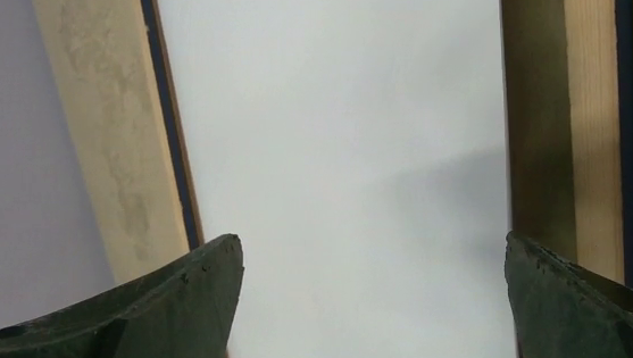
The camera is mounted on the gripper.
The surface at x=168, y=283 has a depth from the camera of 106mm.
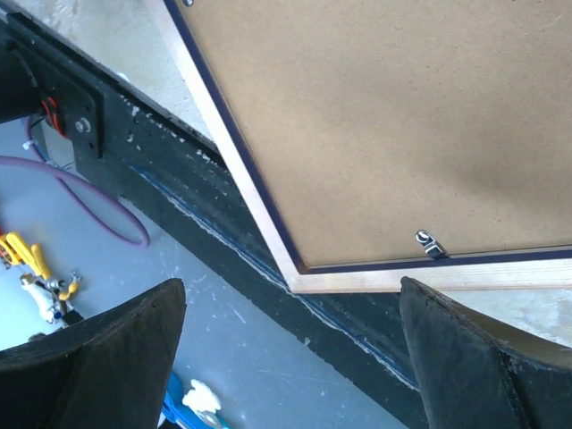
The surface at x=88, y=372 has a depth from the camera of 80mm.
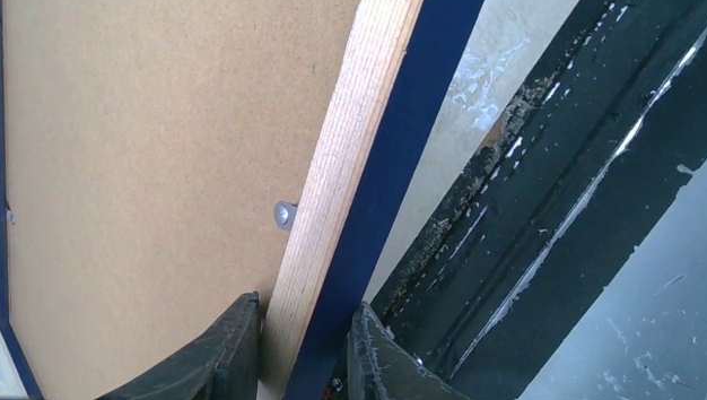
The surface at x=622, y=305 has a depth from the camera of 344mm.
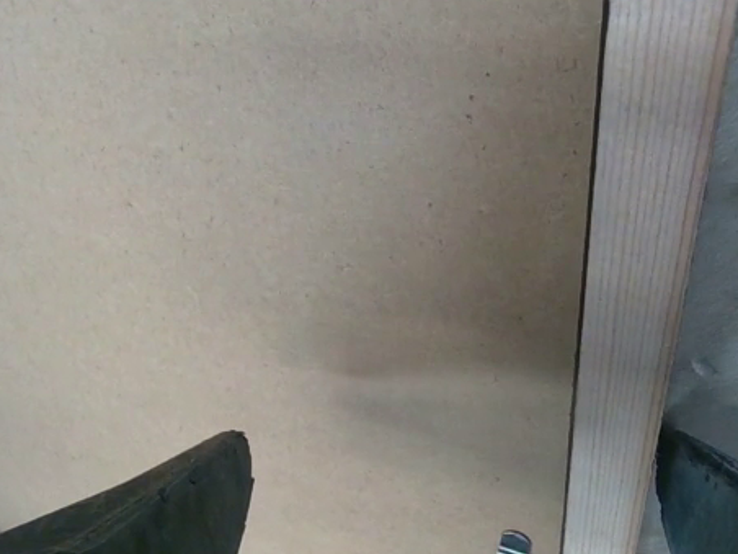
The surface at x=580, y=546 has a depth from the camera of 150mm.
